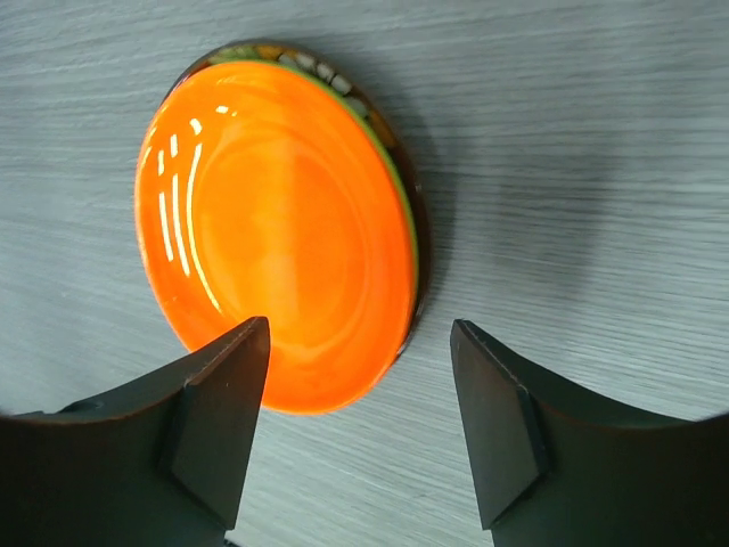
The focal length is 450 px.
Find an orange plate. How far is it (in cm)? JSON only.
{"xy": [271, 215], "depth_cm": 19.8}
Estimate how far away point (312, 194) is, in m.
0.18
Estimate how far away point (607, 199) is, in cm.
14.7
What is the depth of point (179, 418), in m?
0.08
